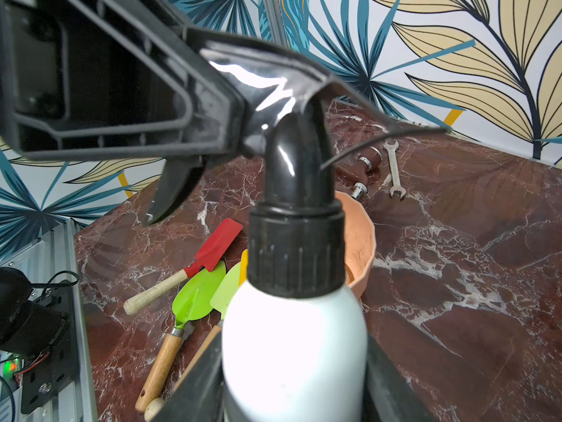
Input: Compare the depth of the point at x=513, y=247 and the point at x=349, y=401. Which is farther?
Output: That's the point at x=513, y=247.
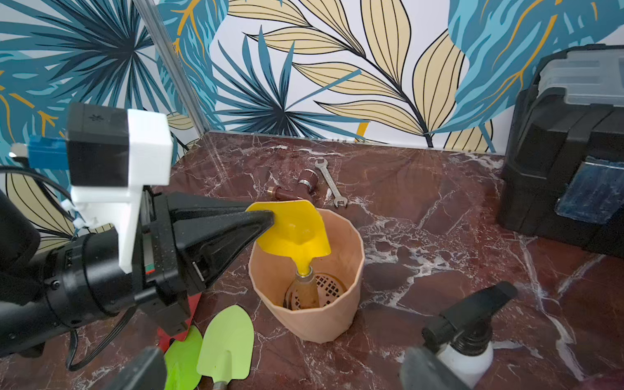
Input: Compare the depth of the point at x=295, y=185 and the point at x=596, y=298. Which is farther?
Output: That's the point at x=295, y=185.
